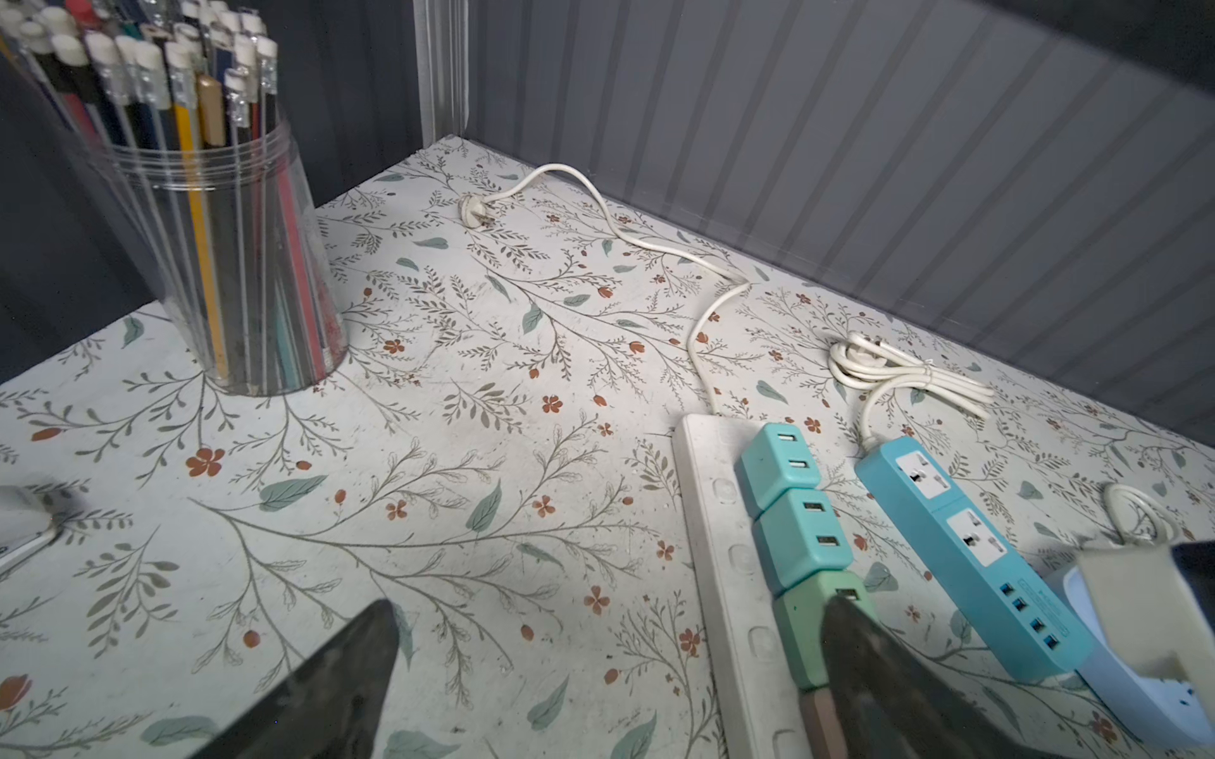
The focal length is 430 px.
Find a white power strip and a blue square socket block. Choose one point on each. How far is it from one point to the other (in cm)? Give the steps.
White power strip: pixel (757, 691), depth: about 21.2 cm
Blue square socket block: pixel (774, 467), depth: about 25.0 cm
Offset in the image plane: about 9.9 cm
Depth offset = 25.0 - 21.2 = 3.8 cm
Distance = sqrt(offset in the image plane^2 + depth offset^2) = sqrt(9.9^2 + 3.8^2) = 10.6 cm
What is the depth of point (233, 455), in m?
0.251
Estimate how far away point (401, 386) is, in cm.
30.8
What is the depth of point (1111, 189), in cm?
44.0
